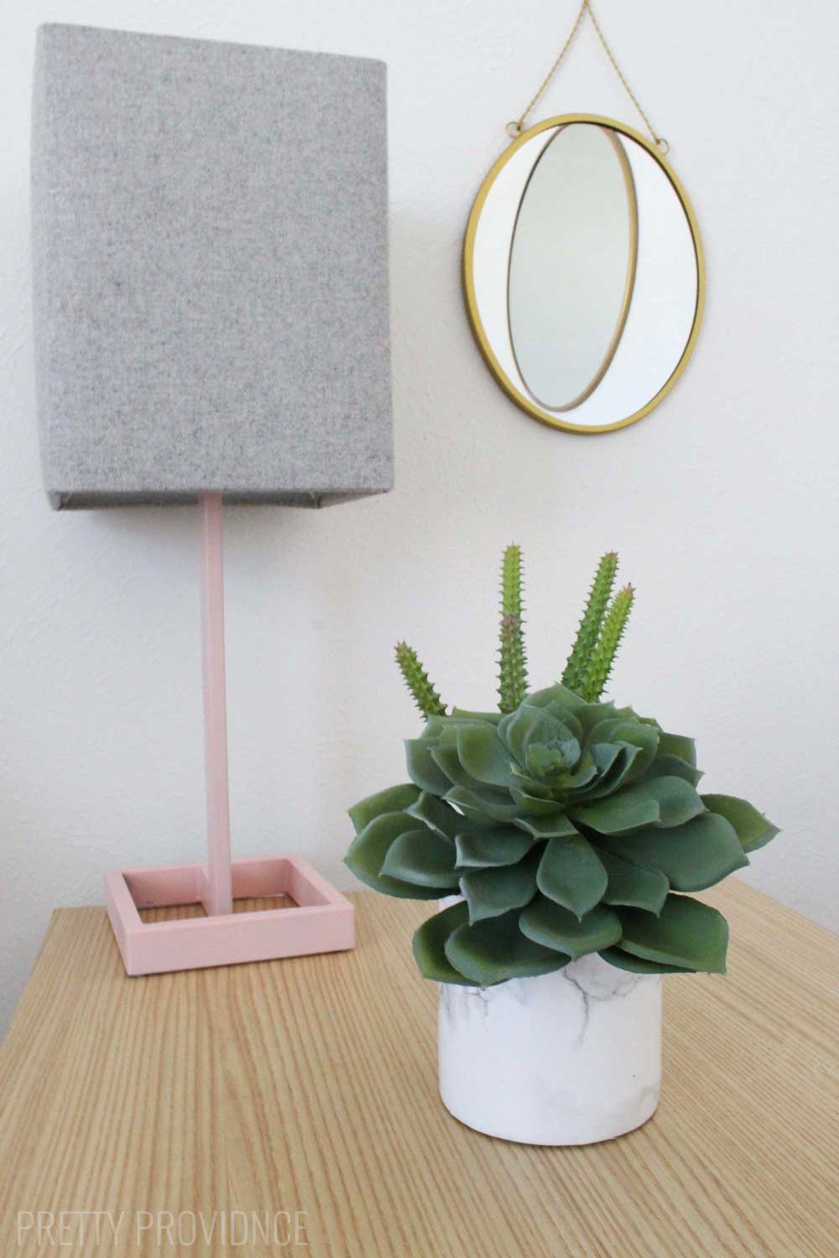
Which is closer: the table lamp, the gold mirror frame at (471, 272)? The table lamp
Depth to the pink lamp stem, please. 38.2 inches
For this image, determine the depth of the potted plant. 26.9 inches
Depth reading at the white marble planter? 27.8 inches
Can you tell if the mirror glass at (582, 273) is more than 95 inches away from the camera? No
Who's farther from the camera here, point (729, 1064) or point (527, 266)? Point (527, 266)
